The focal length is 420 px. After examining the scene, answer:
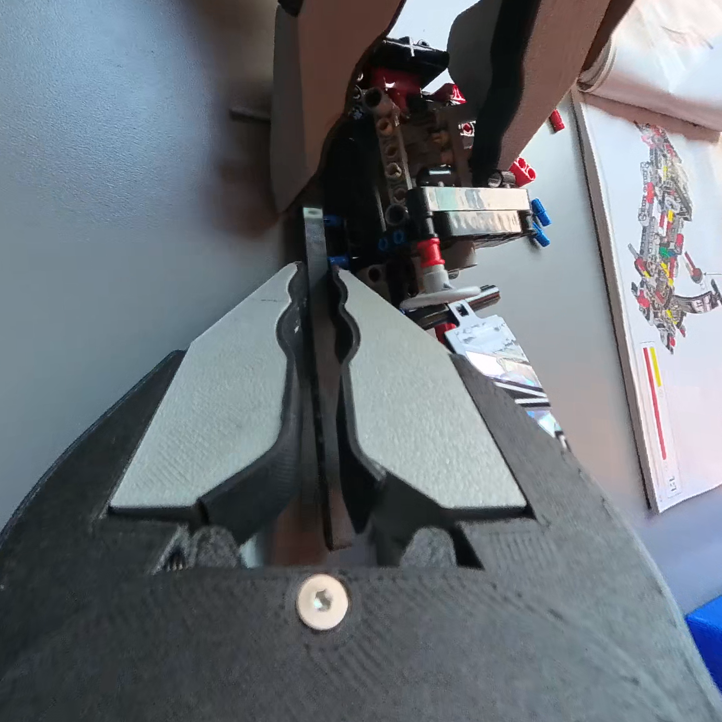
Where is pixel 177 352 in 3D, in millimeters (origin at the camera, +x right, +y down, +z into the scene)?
(-42, -2, 92)

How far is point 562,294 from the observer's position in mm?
238

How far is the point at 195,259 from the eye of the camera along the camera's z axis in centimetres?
13.4

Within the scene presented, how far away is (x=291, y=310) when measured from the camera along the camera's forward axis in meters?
0.11

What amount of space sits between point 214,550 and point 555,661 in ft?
0.14

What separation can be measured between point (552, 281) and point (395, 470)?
0.20m

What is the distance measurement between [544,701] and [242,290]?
0.415 ft

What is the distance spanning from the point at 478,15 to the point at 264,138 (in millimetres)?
89

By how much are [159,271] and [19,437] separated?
6.0cm

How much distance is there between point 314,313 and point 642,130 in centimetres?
28.6

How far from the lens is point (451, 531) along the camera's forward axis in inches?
2.65

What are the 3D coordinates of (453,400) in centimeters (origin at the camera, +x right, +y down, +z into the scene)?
(1.7, 0.7, 8.7)

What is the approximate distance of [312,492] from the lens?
0.502ft

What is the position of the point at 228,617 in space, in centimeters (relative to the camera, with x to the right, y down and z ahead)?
(-1.6, 2.9, 5.1)

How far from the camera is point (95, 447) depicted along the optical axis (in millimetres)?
71

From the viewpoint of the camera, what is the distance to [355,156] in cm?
14.6

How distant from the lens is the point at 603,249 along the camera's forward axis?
0.849ft

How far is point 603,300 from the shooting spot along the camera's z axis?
0.26 meters
